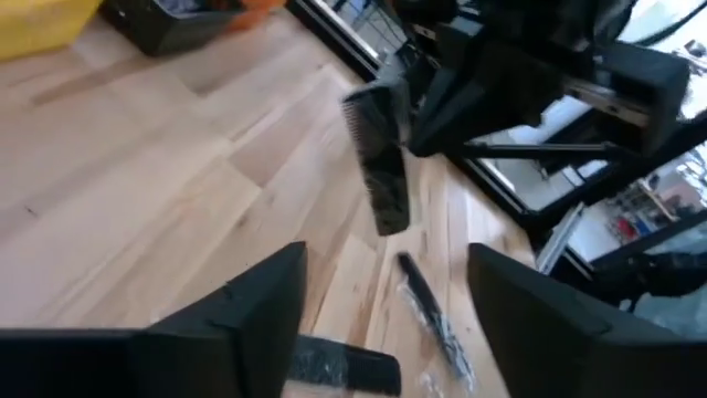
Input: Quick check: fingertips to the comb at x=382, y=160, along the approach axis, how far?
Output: 119 mm
